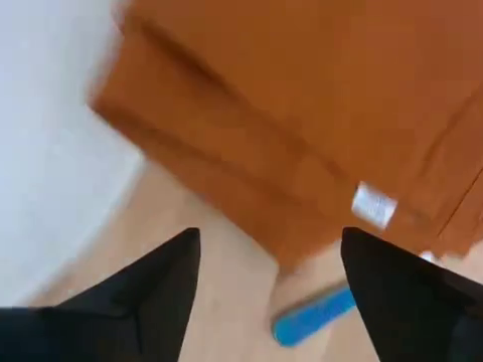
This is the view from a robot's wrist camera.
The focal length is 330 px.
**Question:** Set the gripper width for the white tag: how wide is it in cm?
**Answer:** 1.7 centimeters

